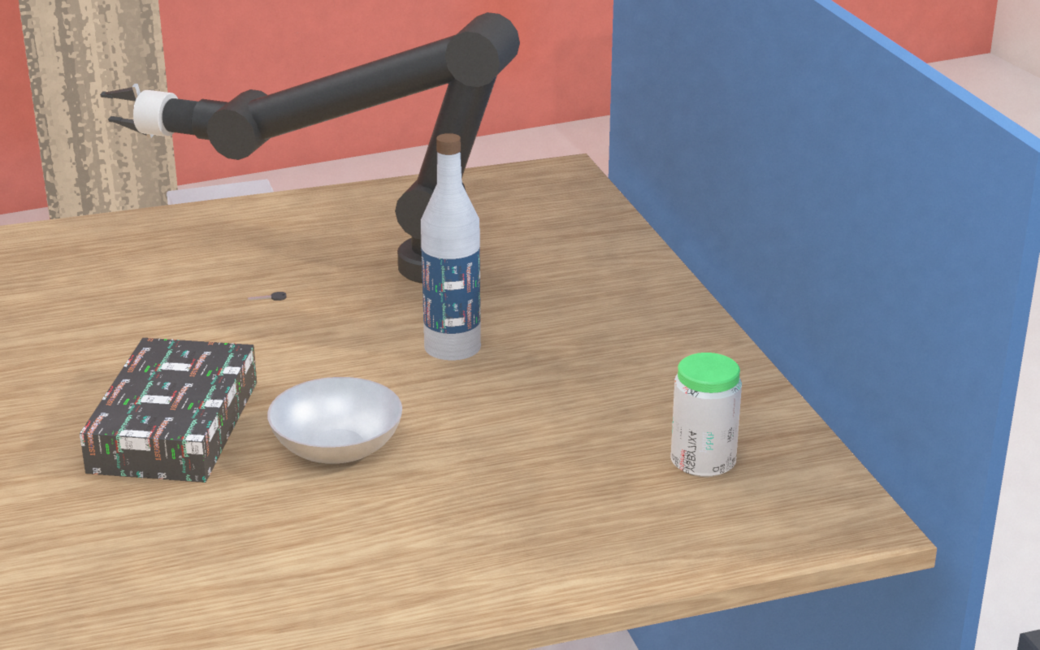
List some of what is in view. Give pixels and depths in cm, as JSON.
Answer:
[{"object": "jar", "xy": [706, 414], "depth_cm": 198.1}, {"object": "key", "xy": [273, 296], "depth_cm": 242.2}]

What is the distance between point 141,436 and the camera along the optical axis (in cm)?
199.8

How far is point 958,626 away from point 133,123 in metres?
1.39

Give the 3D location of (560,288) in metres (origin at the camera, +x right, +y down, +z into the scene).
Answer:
(0.058, -0.053, 2.454)

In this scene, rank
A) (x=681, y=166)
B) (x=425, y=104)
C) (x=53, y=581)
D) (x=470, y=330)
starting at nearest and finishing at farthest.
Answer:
1. (x=53, y=581)
2. (x=470, y=330)
3. (x=681, y=166)
4. (x=425, y=104)

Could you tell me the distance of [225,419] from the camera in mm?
2082

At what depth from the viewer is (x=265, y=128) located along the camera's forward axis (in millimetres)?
2448

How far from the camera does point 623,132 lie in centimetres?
282.7

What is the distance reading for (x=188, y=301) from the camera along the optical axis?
7.923ft

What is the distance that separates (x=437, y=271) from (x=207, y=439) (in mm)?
386

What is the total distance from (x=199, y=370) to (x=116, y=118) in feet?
2.00

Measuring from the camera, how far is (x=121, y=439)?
200.2 cm

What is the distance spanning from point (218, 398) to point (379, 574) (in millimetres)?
350

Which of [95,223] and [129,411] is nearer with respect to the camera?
[129,411]

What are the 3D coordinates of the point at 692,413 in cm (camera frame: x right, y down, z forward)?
(20.0, 10.3, 198.6)

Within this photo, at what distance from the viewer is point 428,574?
6.113ft

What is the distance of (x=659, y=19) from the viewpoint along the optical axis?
102.40 inches

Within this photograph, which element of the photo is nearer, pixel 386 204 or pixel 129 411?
pixel 129 411
